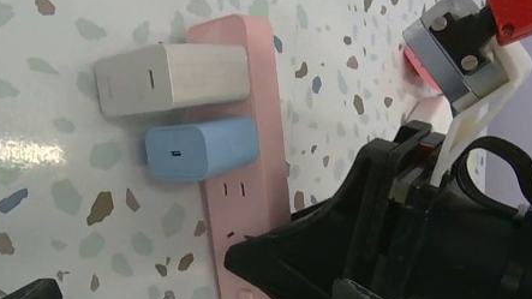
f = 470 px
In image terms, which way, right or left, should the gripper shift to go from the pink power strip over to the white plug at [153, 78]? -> Left.
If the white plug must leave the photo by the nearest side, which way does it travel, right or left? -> Left.
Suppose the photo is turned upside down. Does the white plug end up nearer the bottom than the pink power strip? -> Yes.
